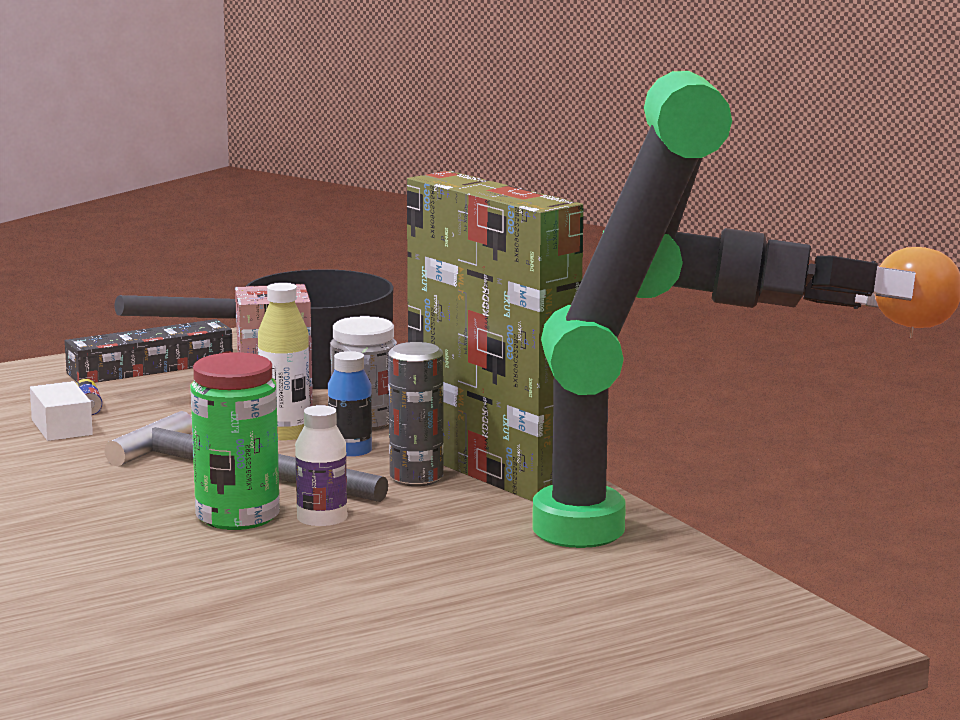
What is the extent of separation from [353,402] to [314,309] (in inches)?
8.95

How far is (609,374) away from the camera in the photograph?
6.178ft

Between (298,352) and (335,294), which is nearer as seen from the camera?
(298,352)

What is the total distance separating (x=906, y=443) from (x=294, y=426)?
84.50 inches

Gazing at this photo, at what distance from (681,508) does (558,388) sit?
1887 mm

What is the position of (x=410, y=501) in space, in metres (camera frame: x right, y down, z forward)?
(-0.067, 0.136, 2.037)

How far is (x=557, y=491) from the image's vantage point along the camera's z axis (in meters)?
1.936

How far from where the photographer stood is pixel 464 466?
82.92 inches

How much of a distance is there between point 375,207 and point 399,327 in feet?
3.997

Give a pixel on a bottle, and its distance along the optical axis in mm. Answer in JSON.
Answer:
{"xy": [286, 357], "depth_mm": 2179}

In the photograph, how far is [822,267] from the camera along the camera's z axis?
186.5 cm

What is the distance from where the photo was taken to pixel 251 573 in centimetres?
186.7

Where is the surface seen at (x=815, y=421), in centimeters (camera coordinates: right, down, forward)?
(66.6, 12.2, 421.7)

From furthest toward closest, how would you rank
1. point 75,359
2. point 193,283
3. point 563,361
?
point 193,283 > point 75,359 > point 563,361

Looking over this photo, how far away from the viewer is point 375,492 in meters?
2.023

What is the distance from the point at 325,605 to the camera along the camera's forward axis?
180.1cm

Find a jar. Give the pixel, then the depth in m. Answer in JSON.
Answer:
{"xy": [235, 441], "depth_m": 1.933}

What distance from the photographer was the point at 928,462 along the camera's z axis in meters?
3.990

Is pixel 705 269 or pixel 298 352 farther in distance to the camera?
pixel 298 352
